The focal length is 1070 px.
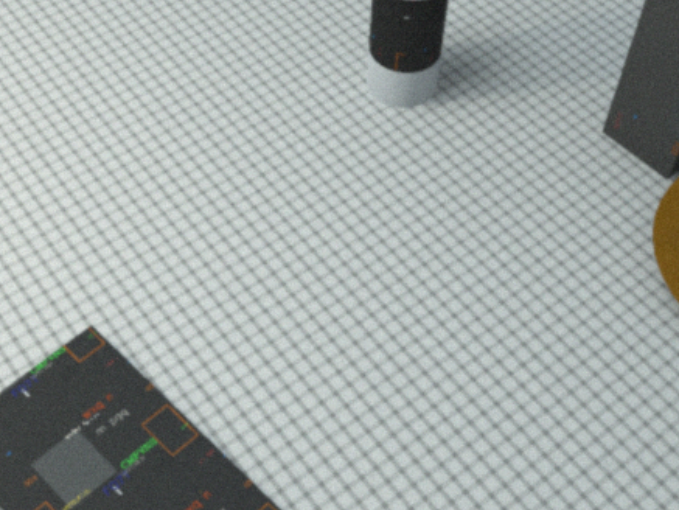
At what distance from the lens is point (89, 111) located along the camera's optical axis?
0.883 m

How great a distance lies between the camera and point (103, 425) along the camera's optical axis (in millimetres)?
698

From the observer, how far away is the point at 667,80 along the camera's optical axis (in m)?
0.798

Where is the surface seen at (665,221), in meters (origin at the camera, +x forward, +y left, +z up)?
(0.812, -0.248, 0.025)

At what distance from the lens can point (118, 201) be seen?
2.712ft

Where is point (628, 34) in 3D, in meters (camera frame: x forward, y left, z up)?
(0.958, -0.259, 0.197)

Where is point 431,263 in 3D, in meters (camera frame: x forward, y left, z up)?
(0.800, -0.069, -0.006)

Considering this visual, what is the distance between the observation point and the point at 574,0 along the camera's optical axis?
3.227ft

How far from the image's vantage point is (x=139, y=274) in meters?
0.786

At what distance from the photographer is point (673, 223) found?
2.668ft

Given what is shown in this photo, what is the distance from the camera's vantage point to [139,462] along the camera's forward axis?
0.683 metres

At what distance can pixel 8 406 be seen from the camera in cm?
70.5
